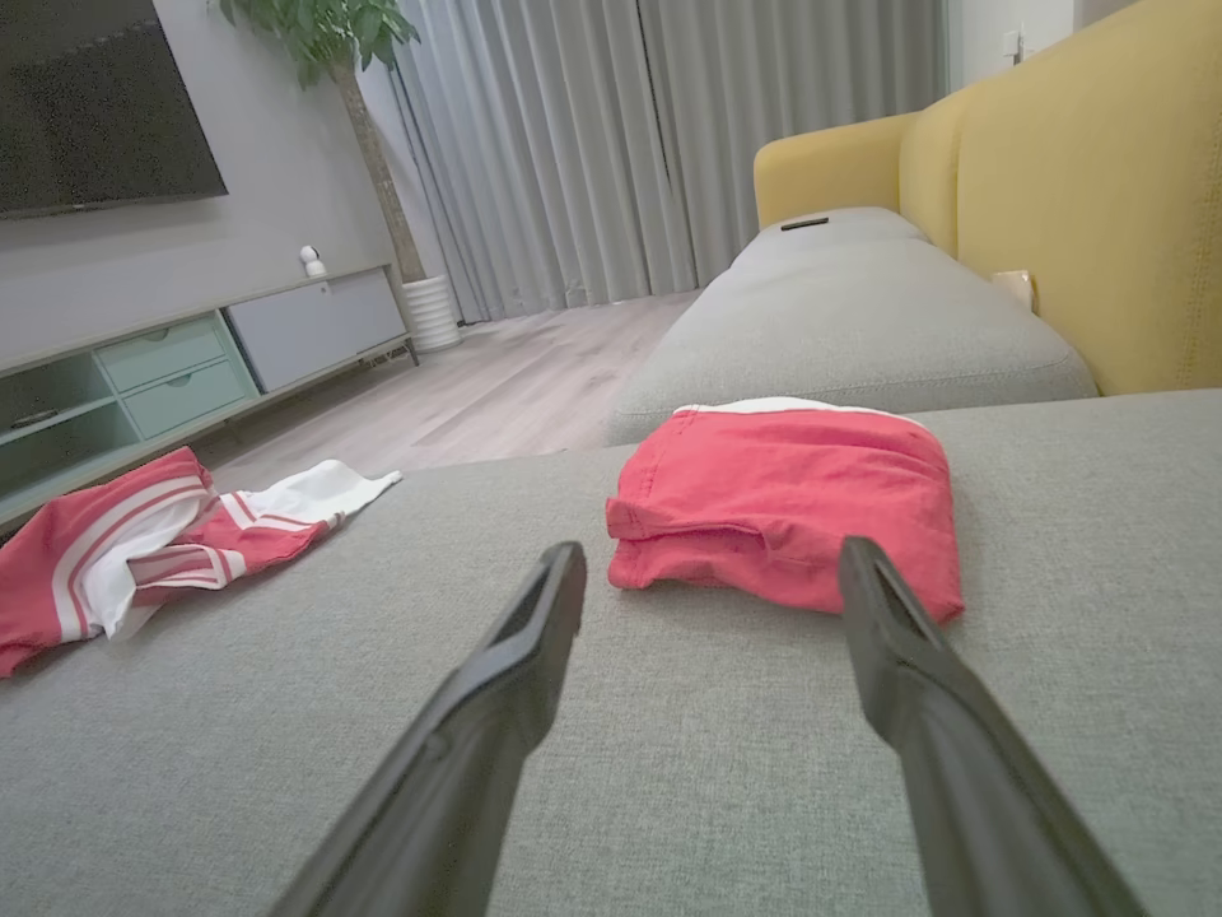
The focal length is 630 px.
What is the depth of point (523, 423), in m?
1.992
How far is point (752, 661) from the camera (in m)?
0.252
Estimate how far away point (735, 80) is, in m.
3.375
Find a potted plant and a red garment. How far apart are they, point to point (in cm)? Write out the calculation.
Potted plant: pixel (337, 33), depth ≈ 283.7 cm
Red garment: pixel (750, 488), depth ≈ 29.4 cm
Gap in the image plane ≈ 281.0 cm
Depth gap = 283.7 − 29.4 = 254.3 cm
Distance = √(gap in the image plane² + depth gap²) = √(281.0² + 254.3²) = 379.0 cm
